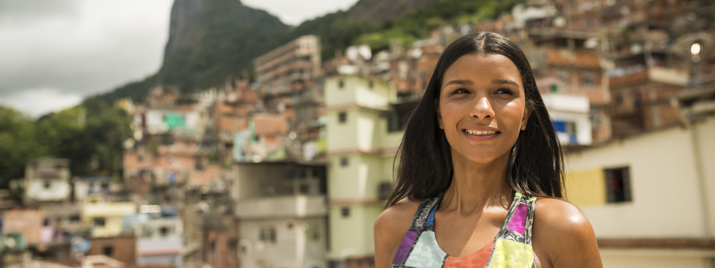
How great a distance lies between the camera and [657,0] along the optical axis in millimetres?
50344

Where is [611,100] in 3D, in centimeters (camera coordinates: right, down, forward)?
(1656, -220, 3409)

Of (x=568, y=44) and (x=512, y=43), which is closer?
(x=512, y=43)

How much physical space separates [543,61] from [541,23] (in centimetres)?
2182

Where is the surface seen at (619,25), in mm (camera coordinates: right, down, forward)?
(23529, -9782, 47031)

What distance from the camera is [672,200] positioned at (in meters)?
13.1

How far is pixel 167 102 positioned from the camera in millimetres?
62875

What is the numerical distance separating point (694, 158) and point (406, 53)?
48523 mm

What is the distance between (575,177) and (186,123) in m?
51.5

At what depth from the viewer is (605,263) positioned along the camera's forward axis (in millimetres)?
13625

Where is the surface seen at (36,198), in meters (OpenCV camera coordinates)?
(-26.94, 5.42, 43.94)

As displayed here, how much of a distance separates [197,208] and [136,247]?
5221mm

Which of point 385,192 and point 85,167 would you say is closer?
point 385,192

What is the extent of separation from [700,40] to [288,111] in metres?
36.8

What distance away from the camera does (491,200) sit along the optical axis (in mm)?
2141

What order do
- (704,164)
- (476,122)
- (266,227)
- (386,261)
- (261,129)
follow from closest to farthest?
1. (476,122)
2. (386,261)
3. (704,164)
4. (266,227)
5. (261,129)

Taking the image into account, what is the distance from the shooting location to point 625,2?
50.5 meters

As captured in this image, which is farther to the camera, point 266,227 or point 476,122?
point 266,227

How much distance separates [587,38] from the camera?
30.7 metres

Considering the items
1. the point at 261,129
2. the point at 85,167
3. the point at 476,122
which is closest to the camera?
the point at 476,122

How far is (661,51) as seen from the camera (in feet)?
109

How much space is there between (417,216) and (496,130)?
510 millimetres

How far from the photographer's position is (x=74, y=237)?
129 ft
